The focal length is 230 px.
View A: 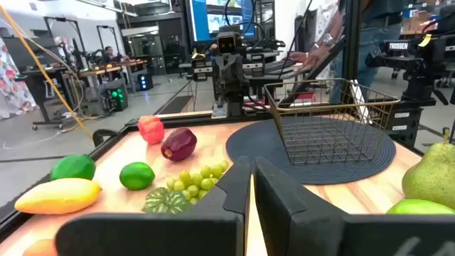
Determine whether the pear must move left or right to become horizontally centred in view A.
Left.
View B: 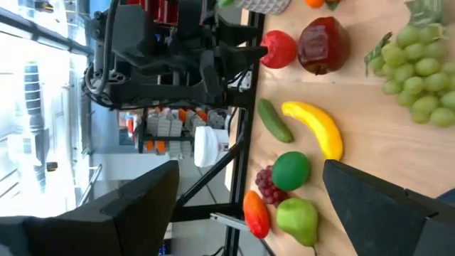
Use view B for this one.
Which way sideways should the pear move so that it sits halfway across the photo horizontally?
Left.
